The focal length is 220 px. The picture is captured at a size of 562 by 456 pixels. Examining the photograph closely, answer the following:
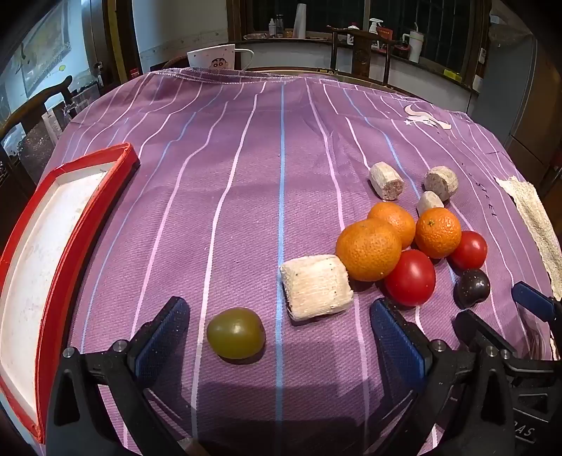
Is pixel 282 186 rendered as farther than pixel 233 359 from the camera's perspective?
Yes

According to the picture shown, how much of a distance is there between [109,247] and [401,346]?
0.648 ft

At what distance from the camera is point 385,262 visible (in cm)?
9.4

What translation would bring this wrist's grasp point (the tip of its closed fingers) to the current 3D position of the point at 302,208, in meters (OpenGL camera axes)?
(0.017, 0.055, -0.022)

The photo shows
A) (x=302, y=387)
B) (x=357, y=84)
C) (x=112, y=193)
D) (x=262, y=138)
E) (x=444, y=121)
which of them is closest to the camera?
(x=302, y=387)

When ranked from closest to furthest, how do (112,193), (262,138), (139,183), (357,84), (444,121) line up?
(112,193) → (139,183) → (262,138) → (444,121) → (357,84)

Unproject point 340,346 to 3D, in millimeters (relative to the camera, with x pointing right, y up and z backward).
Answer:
(31, -56, -98)

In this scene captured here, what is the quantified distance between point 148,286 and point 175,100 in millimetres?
375

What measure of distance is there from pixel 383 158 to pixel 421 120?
19.2 centimetres

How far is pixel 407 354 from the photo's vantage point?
0.213ft

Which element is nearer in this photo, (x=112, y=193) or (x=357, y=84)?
(x=112, y=193)

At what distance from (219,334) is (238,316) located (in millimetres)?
12

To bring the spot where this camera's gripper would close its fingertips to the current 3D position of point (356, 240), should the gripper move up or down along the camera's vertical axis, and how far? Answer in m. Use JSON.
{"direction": "up", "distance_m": 0.033}

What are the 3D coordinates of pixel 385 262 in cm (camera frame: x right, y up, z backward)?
(5.0, -1.3, -9.4)

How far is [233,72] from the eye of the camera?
340mm

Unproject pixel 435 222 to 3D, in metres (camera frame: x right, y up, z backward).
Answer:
(0.101, 0.009, -0.114)

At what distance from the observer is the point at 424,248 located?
0.392 feet

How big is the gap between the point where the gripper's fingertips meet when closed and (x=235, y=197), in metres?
0.08

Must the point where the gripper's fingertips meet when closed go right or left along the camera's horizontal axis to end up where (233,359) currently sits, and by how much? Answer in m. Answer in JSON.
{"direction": "left", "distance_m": 0.023}

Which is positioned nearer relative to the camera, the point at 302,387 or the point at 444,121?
the point at 302,387

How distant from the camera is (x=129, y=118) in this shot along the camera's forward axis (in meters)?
0.25

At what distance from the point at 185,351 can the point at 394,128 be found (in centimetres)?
33.7

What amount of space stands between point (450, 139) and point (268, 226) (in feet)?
1.18

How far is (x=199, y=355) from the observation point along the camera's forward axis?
0.09 meters

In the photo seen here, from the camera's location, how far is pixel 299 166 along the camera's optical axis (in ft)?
0.59

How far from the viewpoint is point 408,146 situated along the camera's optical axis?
0.716 feet

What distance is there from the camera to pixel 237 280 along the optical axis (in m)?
0.12
